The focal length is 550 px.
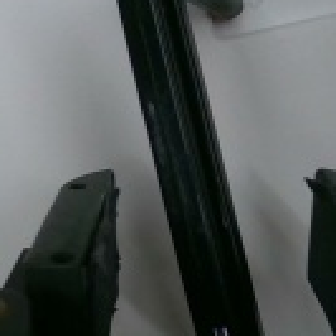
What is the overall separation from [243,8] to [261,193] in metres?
0.042

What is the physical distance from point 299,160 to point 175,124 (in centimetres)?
5.6

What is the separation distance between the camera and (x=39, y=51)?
12.5cm

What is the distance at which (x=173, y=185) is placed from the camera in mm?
80

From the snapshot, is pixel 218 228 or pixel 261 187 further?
pixel 261 187

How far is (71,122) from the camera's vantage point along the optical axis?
0.413ft

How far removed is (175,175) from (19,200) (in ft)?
0.191

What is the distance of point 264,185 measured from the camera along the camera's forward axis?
127 millimetres

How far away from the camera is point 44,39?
125 millimetres

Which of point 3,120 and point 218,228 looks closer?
point 218,228

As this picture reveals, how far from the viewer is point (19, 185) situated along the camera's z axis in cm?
12.5

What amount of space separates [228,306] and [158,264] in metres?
0.048

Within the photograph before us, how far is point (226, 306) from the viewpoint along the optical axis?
0.080 m

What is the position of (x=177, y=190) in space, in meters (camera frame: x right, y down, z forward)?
(0.001, 0.003, 0.080)

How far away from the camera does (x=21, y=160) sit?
0.125m

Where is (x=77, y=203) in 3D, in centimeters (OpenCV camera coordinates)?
(-1.4, 0.6, 8.7)
